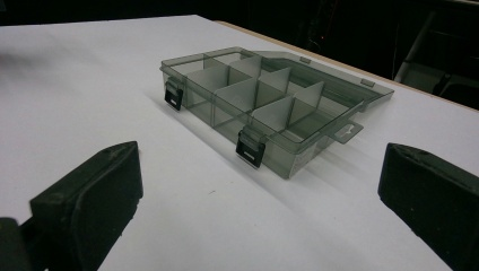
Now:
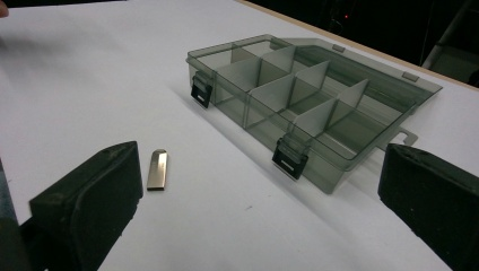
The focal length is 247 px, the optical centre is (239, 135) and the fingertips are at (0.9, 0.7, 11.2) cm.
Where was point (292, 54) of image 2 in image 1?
[259, 63]
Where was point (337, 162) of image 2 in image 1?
[288, 146]
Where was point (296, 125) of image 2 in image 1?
[254, 118]
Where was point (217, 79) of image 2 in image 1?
[187, 83]
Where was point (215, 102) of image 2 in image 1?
[187, 105]
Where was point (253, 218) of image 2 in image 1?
[215, 200]
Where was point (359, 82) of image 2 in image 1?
[315, 84]
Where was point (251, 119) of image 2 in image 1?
[218, 117]
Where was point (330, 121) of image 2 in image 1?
[290, 118]
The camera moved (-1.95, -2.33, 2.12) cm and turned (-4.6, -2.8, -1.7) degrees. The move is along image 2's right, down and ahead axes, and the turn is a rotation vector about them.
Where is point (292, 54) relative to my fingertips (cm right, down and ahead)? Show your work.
Match in image 1: (259, 63)
Lens distortion: small
Without the rotation = (259, 63) rotated by (4.6, 2.8, 1.7) degrees = (274, 41)
Parallax in x = 274 - 292 = -18 px
Pixels from centre = 274 - 239 = 35 px
Depth = (focal length · move right - pixels from centre · move ahead) / parallax = (247 · (-1.95) - 35 · 2.12) / (-18) = (-481.65 - 74.2) / (-18) = -555.85 / (-18) = 30.9 cm
Right of the camera = (x - centre x) · depth / focal length = (292 - 239) · 30.9 / 247 = 6.6 cm
Down from the camera = (y - centre y) · depth / focal length = (54 - 135) · 30.9 / 247 = -10.1 cm
Offset = (right, down, depth) - fingertips = (6.6, -10.1, 30.9) - (0.9, 0.7, 11.2) = (5.7, -10.8, 19.7) cm
Between the fingers? no
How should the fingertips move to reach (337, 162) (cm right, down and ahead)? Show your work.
Match in image 1: (288, 146)
Lens distortion: small
Without the rotation = (288, 146) rotated by (4.6, 2.8, 1.7) degrees = (301, 128)
Parallax in x = 301 - 337 = -36 px
Pixels from centre = 301 - 239 = 62 px
Depth = (focal length · move right - pixels from centre · move ahead) / parallax = (247 · (-1.95) - 62 · 2.12) / (-36) = (-481.65 - 131.44) / (-36) = -613.09 / (-36) = 17.0 cm
Right of the camera = (x - centre x) · depth / focal length = (337 - 239) · 17.0 / 247 = 6.7 cm
Down from the camera = (y - centre y) · depth / focal length = (162 - 135) · 17.0 / 247 = 1.9 cm
Offset = (right, down, depth) - fingertips = (6.7, 1.9, 17.0) - (0.9, 0.7, 11.2) = (5.8, 1.2, 5.8) cm
Between the fingers? no
